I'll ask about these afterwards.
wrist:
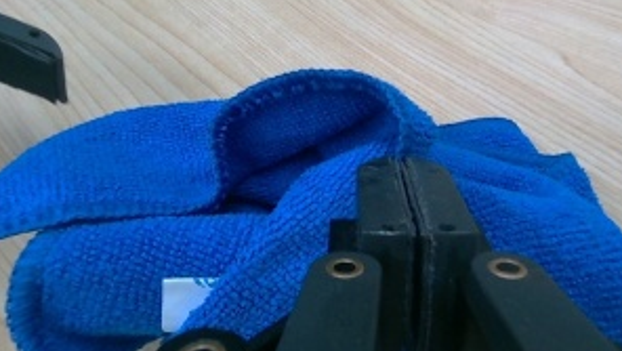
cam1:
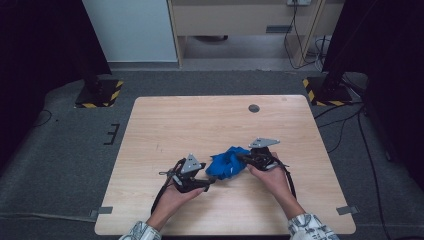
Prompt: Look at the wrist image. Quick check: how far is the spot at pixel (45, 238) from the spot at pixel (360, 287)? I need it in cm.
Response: approx. 8.4 cm

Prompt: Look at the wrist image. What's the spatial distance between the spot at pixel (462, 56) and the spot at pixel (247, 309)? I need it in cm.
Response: approx. 15.7 cm

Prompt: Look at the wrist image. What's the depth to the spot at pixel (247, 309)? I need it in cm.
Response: approx. 9.1 cm

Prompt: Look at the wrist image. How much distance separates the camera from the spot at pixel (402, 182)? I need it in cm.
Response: approx. 9.4 cm

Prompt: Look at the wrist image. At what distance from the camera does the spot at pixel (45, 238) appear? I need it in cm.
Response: approx. 11.3 cm

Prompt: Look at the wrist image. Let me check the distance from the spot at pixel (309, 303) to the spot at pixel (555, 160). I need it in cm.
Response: approx. 10.7 cm

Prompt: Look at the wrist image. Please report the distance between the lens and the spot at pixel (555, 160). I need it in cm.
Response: approx. 13.4 cm

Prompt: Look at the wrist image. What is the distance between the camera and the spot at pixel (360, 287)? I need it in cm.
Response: approx. 6.5 cm

